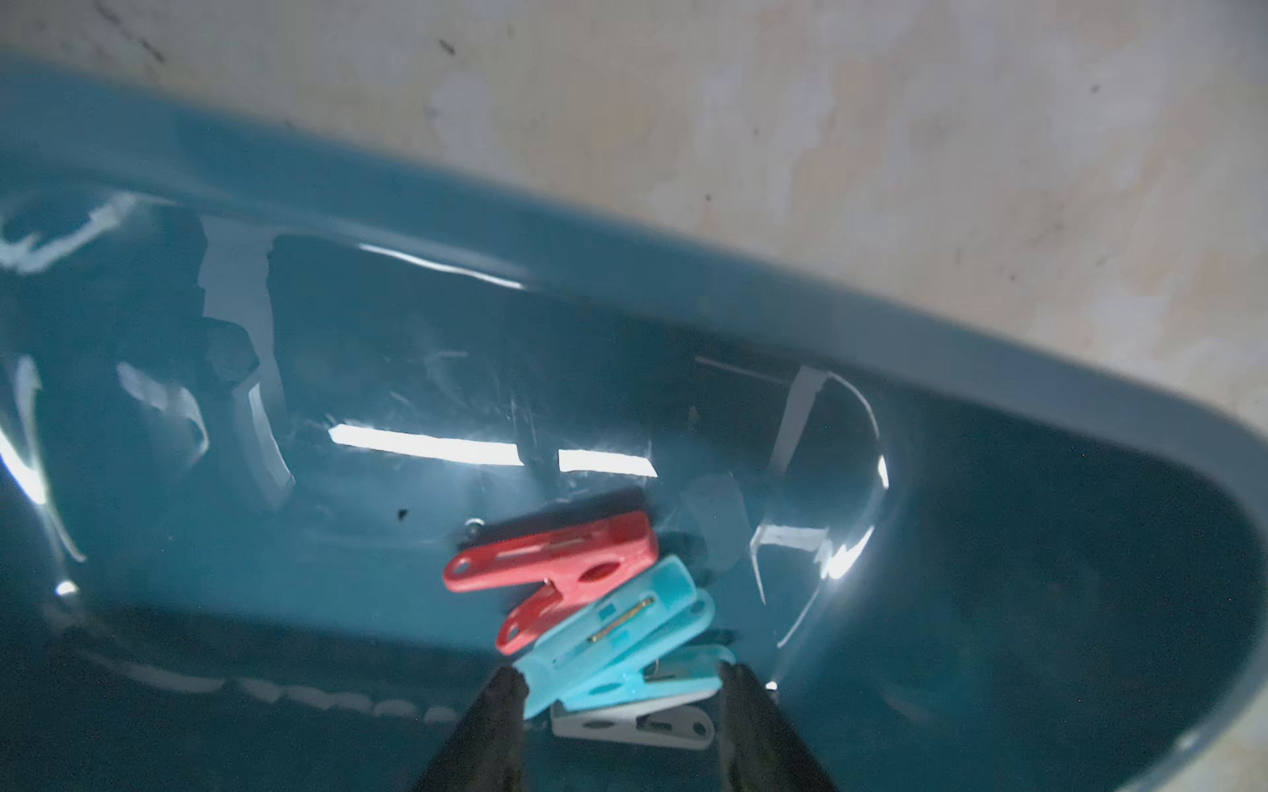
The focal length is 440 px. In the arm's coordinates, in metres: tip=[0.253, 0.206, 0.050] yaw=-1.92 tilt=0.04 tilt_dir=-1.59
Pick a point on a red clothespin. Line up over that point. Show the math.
Red clothespin: at (592, 556)
Going straight down, the gripper lands at: (625, 576)
Error right in the picture: about -0.009 m
Error up in the picture: about 0.006 m
Picture right, in the arm's axes = (cos(yaw), sin(yaw)) = (cos(-1.92), sin(-1.92)) = (-0.342, -0.940)
Picture up, in the arm's axes = (-sin(yaw), cos(yaw)) = (0.940, -0.342)
Move = error right * picture right + error up * picture up = -0.009 * (-0.342, -0.940) + 0.006 * (0.940, -0.342) = (0.009, 0.006) m
New position = tip + move = (0.253, 0.206) + (0.009, 0.006) = (0.262, 0.212) m
Length of the move = sqrt(0.009^2 + 0.006^2) = 0.011 m
Lined up before the move (within 0.02 m)? 0.011 < 0.02, so yes
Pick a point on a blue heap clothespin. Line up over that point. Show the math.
Blue heap clothespin: at (601, 647)
Going straight down, the gripper lands at: (625, 576)
Error right in the picture: about -0.007 m
Error up in the picture: about -0.023 m
Picture right, in the arm's axes = (cos(yaw), sin(yaw)) = (cos(-1.92), sin(-1.92)) = (-0.342, -0.940)
Picture up, in the arm's axes = (-sin(yaw), cos(yaw)) = (0.940, -0.342)
Move = error right * picture right + error up * picture up = -0.007 * (-0.342, -0.940) + (-0.023) * (0.940, -0.342) = (-0.019, 0.014) m
New position = tip + move = (0.253, 0.206) + (-0.019, 0.014) = (0.234, 0.220) m
Length of the move = sqrt((-0.019)^2 + 0.014^2) = 0.024 m
Lined up before the move (within 0.02 m)? 0.024 >= 0.02, so no
